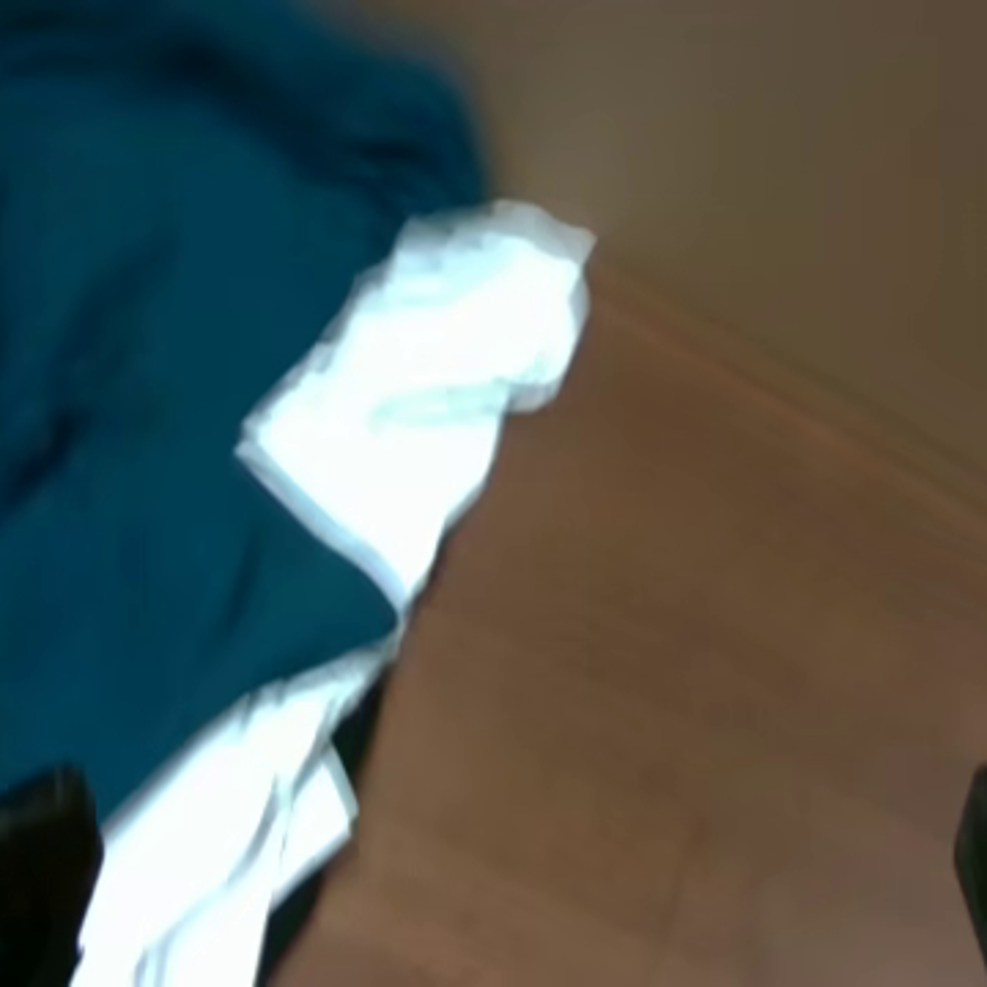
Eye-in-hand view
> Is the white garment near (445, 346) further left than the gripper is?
Yes.
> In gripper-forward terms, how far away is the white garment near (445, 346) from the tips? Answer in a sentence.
In the gripper's forward direction, the gap from the tips to the white garment near (445, 346) measures 14.0 inches.
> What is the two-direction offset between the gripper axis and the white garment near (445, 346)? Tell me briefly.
It's 1.8 inches to the left and 2.2 inches down.
